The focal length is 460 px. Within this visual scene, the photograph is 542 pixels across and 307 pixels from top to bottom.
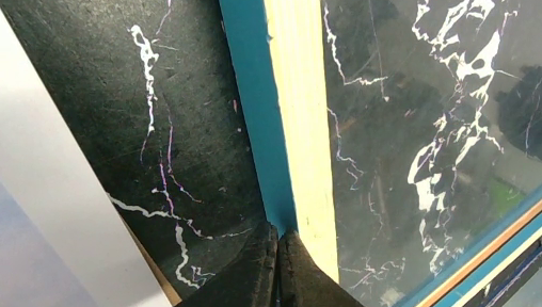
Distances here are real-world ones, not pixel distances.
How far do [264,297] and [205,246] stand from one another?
67 mm

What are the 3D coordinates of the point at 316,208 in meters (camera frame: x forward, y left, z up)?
(0.147, -0.015, -0.018)

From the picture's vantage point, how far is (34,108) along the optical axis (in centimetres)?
9.0

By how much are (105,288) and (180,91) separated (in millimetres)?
58

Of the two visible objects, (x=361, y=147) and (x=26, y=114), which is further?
(x=361, y=147)

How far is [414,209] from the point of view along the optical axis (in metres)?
0.23

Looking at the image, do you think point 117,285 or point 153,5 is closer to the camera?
point 153,5

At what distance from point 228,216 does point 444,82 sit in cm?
10.4

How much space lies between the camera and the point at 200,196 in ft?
0.45

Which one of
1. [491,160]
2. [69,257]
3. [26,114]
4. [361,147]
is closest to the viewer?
[26,114]

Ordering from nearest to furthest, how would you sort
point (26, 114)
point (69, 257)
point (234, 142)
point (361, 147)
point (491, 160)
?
point (26, 114) < point (69, 257) < point (234, 142) < point (361, 147) < point (491, 160)

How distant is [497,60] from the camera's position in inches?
8.01

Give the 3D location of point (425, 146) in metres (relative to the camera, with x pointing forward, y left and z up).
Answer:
(0.205, -0.069, 0.003)

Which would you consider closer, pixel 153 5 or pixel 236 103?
pixel 153 5

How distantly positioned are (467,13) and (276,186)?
0.10 meters

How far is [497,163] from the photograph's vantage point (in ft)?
0.87

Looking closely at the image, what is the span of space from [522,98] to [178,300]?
0.20m

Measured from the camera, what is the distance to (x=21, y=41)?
9.0cm

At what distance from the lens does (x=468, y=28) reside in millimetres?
177

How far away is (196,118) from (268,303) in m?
0.06

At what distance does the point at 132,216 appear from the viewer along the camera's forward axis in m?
0.13

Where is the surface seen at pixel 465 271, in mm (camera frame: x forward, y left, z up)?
(309, -134, -81)

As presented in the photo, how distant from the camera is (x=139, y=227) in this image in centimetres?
13.0
